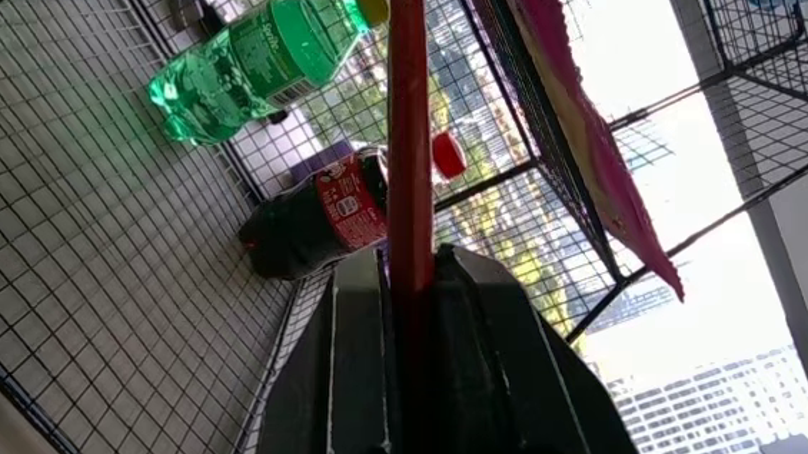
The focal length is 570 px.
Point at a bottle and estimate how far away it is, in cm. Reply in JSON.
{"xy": [276, 55], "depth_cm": 33.6}
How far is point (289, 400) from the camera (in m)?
0.065
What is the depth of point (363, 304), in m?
0.074
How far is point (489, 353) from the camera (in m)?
0.066
